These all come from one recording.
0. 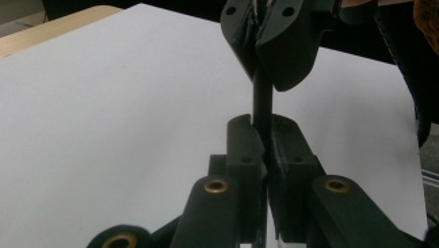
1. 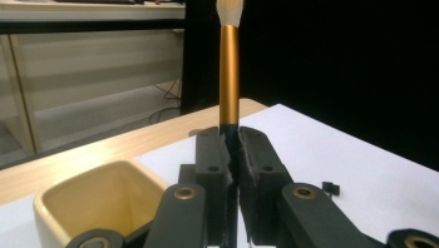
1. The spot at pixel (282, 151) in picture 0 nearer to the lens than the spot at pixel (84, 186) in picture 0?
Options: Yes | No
Yes
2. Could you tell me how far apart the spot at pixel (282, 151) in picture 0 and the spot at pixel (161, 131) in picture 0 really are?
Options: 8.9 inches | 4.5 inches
8.9 inches
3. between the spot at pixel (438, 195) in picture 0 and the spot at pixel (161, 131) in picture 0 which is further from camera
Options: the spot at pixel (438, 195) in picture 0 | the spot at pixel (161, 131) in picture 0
the spot at pixel (438, 195) in picture 0
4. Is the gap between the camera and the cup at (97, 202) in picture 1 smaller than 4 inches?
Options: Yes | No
No
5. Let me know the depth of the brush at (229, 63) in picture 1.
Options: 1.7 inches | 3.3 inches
3.3 inches
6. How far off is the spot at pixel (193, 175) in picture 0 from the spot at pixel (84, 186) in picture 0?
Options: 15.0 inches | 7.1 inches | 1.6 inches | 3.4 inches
3.4 inches
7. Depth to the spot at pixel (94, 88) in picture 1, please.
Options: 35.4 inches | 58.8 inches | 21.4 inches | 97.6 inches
58.8 inches
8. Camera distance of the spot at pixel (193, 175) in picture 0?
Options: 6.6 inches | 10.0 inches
10.0 inches
